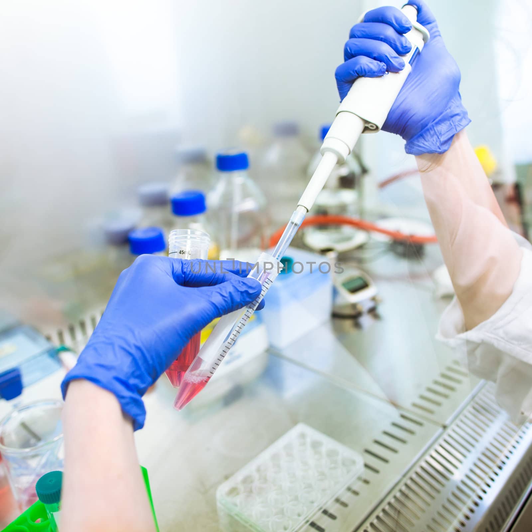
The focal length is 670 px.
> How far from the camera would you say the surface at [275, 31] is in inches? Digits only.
53.0
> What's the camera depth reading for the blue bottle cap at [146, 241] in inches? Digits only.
39.8
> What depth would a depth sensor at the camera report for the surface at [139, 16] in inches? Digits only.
44.5
